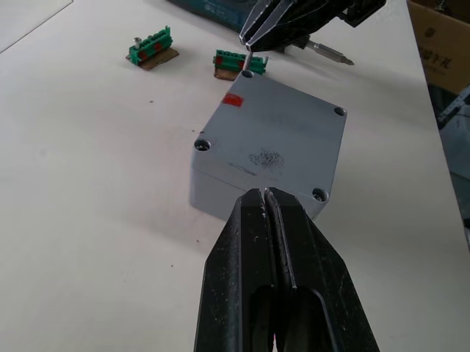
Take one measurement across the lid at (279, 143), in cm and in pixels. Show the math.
Real size ~ 7.0 cm
Opposite edges: (212, 116), (335, 166)
Size in the image = sqrt((335 - 212)**2 + (166 - 116)**2) = 133 px
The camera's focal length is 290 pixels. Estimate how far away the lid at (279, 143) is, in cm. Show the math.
Distance from the camera = focal length * real size / size in the image = 290 * 7.0 / 133 = 15.3 cm
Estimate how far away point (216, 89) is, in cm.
25.7
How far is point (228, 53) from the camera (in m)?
0.264
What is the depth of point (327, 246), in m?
0.069
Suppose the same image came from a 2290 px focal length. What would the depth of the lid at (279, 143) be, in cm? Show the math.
Distance from the camera = focal length * real size / size in the image = 2290 * 7.0 / 133 = 120.5 cm
